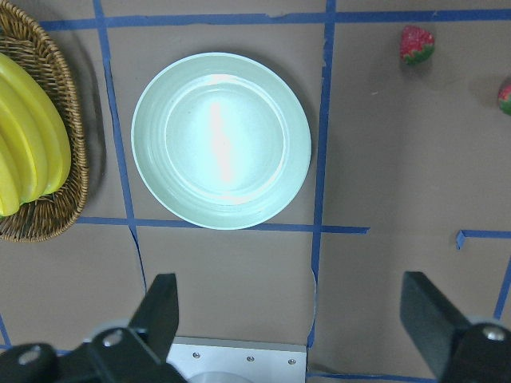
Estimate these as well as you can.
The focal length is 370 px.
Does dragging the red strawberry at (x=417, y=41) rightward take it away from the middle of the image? yes
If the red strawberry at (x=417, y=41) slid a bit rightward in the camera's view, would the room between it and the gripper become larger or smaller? larger
